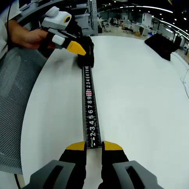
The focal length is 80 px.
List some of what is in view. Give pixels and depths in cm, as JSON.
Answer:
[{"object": "tape measure", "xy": [86, 58], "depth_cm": 20.5}]

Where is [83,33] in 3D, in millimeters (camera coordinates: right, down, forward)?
(-137, -754, 829)

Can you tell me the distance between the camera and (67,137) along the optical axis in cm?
12.5

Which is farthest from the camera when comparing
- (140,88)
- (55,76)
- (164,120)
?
(55,76)

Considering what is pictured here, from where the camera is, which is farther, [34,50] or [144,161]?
[34,50]

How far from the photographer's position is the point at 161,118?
13.4cm

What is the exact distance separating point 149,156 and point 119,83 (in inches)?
6.87

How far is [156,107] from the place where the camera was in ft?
0.495

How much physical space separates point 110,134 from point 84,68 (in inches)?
6.57

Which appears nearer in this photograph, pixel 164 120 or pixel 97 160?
pixel 97 160

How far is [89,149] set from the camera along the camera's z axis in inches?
4.45

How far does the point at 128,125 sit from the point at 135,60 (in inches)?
9.36

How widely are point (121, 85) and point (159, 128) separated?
0.436ft

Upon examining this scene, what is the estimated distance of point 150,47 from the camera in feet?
1.237

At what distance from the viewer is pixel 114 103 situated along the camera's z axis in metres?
0.163

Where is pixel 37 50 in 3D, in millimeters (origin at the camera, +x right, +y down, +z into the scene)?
(-256, -207, 273)

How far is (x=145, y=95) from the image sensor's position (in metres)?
0.172

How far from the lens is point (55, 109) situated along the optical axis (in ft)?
0.522
